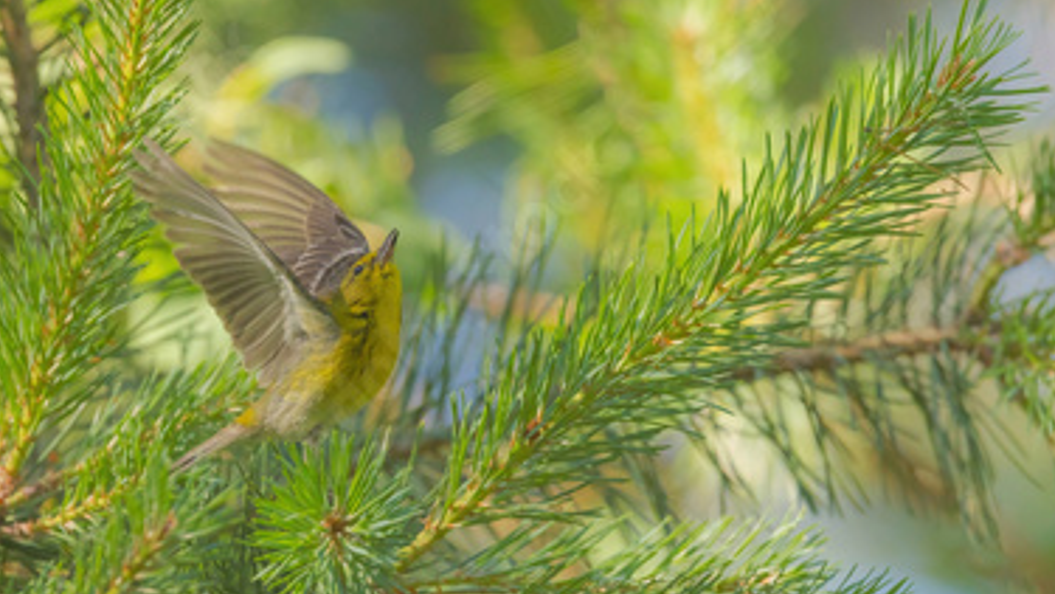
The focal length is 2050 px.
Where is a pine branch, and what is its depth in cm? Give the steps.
Position in the image: (727, 280)
Edge pixels: (400, 567), (1008, 38)
Apparent size = sqrt((1008 - 400)**2 + (567 - 38)**2) = 806 px
Physical size ~ 23.5 cm
Distance from the camera = focal length * physical size / apparent size = 2050 * 23.5 / 806 = 59.8 cm
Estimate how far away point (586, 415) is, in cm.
59.3
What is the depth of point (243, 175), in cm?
85.4
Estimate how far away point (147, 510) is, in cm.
54.0
